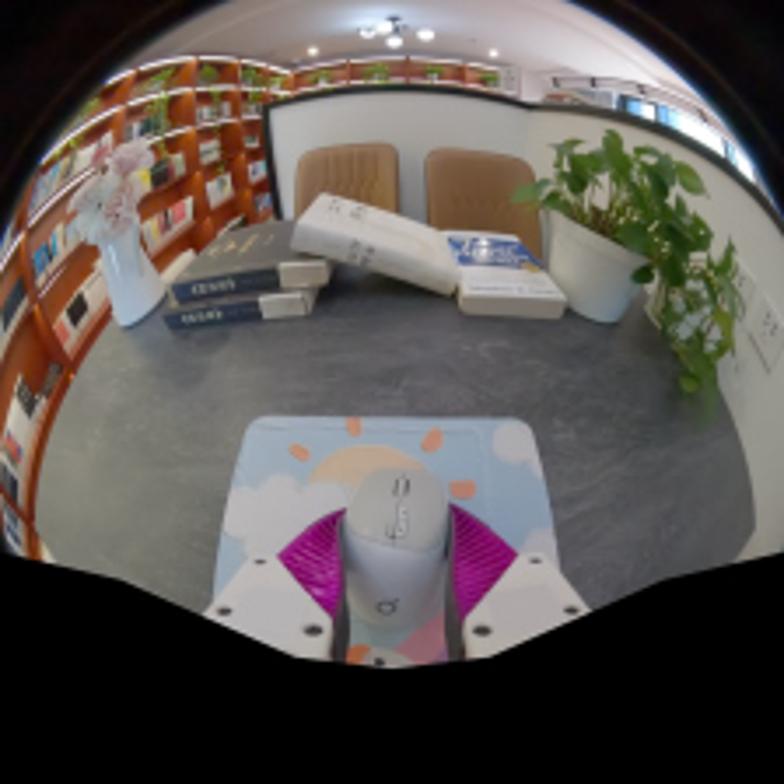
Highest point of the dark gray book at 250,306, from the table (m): 0.031
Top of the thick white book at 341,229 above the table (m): 0.107
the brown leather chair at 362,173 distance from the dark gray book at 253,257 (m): 0.906
